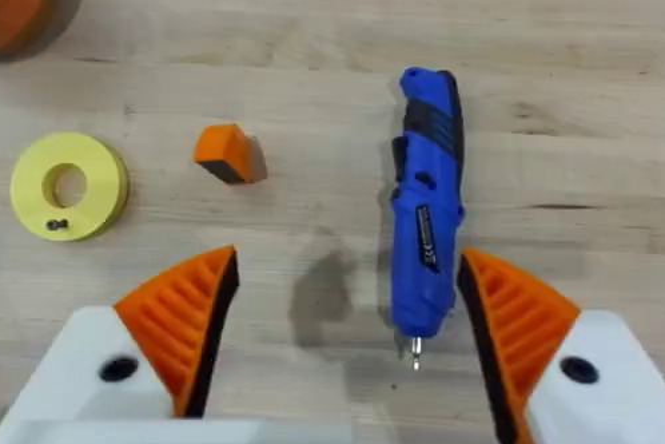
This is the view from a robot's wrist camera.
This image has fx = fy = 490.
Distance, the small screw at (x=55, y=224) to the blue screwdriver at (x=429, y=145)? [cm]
Straight line: 29.2 cm.

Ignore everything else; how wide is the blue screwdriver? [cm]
About 5.0 cm, judging by the image.

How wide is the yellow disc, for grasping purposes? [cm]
Around 9.2 cm, I'd say.

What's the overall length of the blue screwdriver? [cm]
It's about 19.9 cm long.

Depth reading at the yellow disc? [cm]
Estimated at 39.2 cm.

